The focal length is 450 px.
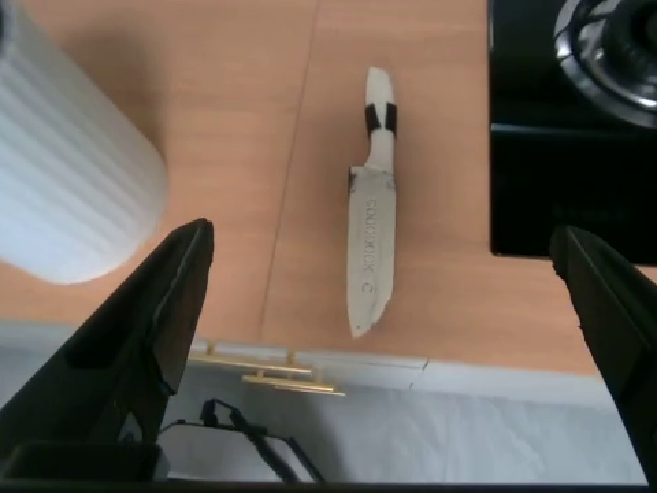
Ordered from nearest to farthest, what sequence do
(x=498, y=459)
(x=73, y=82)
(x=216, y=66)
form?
1. (x=73, y=82)
2. (x=216, y=66)
3. (x=498, y=459)

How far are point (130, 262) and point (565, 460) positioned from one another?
97.8 centimetres

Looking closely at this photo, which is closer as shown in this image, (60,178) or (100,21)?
(60,178)

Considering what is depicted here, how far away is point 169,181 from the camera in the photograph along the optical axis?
0.448 metres

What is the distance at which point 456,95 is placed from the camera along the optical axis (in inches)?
16.85

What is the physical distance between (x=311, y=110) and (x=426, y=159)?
0.122m

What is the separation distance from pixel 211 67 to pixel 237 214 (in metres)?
0.168

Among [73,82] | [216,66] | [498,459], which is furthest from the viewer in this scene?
[498,459]

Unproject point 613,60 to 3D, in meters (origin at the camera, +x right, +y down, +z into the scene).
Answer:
(0.270, -0.176, 0.401)

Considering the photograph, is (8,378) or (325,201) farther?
(8,378)

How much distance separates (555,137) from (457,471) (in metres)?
0.826

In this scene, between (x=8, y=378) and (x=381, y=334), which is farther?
(x=8, y=378)

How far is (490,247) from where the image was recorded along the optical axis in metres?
0.387

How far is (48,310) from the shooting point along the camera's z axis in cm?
40.4

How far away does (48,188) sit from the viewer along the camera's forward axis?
327 millimetres

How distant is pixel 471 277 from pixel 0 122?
14.03 inches

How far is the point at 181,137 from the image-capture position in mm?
456

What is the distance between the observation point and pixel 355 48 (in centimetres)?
45.3

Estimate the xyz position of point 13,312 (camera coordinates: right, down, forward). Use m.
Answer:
(-0.278, 0.059, 0.405)

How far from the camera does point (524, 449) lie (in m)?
0.950

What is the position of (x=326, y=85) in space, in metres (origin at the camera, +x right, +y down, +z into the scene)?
(-0.001, -0.161, 0.442)

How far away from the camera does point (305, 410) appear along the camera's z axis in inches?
41.18

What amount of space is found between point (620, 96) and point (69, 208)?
490 millimetres
